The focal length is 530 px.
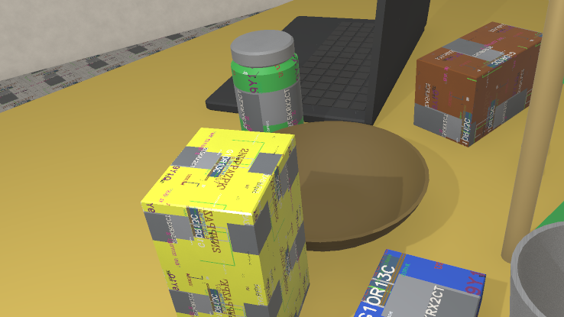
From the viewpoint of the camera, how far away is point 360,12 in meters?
0.88

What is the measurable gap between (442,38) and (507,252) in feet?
1.47

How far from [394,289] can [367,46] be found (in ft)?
1.48

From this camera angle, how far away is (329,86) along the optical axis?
25.08 inches

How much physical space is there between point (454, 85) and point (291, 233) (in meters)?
0.26

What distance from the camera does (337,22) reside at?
820mm

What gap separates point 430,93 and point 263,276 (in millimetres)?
321

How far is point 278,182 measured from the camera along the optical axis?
0.973 feet

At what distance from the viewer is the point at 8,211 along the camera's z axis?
0.51 metres

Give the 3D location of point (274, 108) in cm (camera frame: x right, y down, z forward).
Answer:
(-0.7, -4.7, 49.5)

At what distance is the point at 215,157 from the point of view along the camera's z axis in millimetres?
306

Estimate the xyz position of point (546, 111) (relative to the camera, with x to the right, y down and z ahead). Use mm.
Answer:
(160, -29, 318)

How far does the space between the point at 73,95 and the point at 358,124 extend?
41.9cm

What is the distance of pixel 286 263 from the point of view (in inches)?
12.88

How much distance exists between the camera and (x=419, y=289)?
0.34 metres

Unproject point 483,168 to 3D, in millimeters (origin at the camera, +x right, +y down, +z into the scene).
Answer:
(189, 9, 491)

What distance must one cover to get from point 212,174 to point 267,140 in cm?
4.3

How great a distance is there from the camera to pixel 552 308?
29.5 cm
